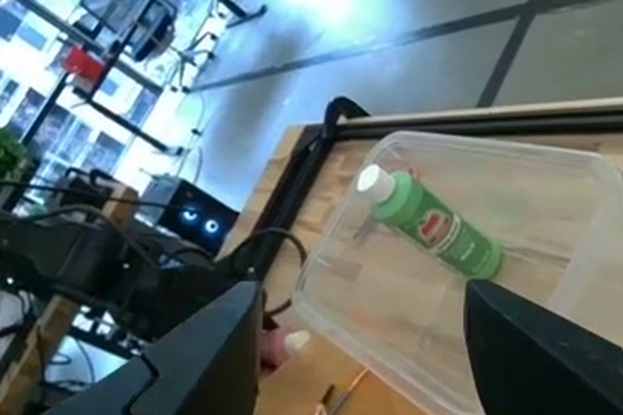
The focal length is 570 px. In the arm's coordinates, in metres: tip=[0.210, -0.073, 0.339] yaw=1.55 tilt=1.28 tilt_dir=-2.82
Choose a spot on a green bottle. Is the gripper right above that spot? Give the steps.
Green bottle: pixel (410, 209)
Going straight down, the gripper lands: below the image
Offset right in the image ≈ -0.144 m
Offset up in the image ≈ 0.277 m
Image right, in the arm's axes = (cos(yaw), sin(yaw)) = (cos(1.55), sin(1.55)) = (0.021, 1.000)
Image up, in the arm's axes = (-sin(yaw), cos(yaw)) = (-1.000, 0.021)
Move = offset right × image right + offset up × image up = -0.144 × (0.021, 1.000) + 0.277 × (-1.000, 0.021) = (-0.280, -0.138) m
Goal = tip + move = (0.210, -0.073) + (-0.280, -0.138) = (-0.070, -0.211) m
Distance to move = √((-0.280)² + (-0.138)²) = 0.312 m
Lined up (within 0.02 m)? 0.312 ≥ 0.02, so no
